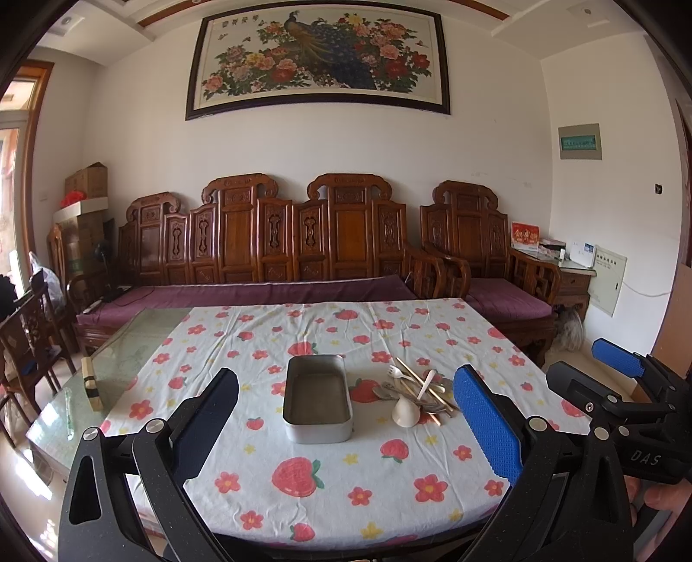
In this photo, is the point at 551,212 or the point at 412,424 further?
the point at 551,212

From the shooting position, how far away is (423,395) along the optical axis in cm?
53.3

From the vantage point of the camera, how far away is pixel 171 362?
607 millimetres

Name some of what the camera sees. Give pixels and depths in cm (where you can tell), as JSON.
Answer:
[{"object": "empty grey metal tin", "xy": [316, 397], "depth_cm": 53.1}, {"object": "flowered cloth", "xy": [346, 488], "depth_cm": 33.1}, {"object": "carved wooden sofa", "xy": [268, 250], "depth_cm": 156.4}, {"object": "small wooden block", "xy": [90, 384]}, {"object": "glass-topped table", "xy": [126, 346]}]

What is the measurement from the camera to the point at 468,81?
1320mm

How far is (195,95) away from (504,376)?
7.326 ft

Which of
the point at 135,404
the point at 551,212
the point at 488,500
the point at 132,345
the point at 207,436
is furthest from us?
the point at 551,212

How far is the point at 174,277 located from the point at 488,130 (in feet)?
8.023

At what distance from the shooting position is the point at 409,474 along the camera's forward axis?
35.1 cm

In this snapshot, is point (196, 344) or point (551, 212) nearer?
point (196, 344)

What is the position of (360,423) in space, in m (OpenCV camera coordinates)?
(0.028, 0.246, 0.465)

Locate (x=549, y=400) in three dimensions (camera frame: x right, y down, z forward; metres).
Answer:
(0.483, 0.252, 0.456)

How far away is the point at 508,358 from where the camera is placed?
0.633 m

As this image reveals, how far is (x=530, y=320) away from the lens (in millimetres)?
1140

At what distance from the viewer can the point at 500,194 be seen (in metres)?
1.631

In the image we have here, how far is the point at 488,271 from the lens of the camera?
1663 mm

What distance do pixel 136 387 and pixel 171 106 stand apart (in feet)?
6.220

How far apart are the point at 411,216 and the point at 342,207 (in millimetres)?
464
